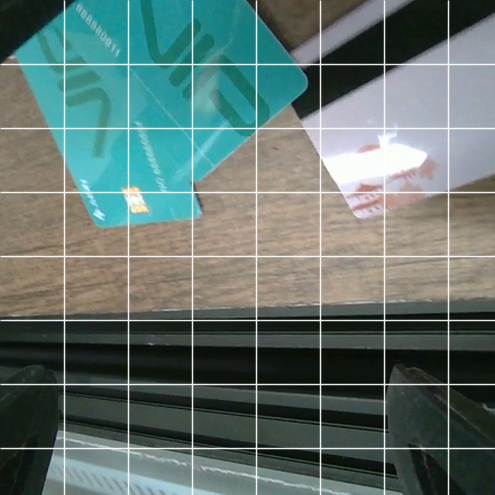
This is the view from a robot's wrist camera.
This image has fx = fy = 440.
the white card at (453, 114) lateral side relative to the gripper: right
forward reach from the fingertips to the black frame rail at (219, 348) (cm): 9.1
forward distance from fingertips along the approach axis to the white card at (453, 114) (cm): 4.2
